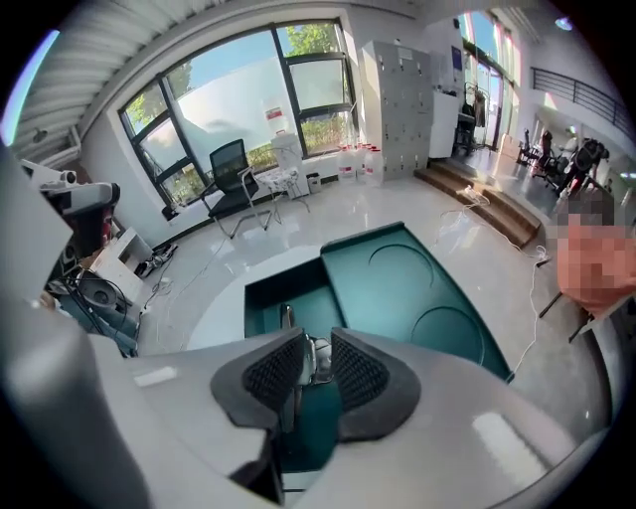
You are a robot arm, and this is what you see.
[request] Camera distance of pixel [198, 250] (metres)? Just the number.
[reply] 1.76
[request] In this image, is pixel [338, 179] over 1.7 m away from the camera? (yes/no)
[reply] Yes.
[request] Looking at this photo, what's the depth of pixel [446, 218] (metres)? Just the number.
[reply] 1.24
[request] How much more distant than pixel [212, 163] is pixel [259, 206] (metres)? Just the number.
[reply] 0.82
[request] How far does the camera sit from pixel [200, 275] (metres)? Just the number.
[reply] 1.40
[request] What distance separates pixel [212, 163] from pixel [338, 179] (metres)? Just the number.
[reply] 1.80
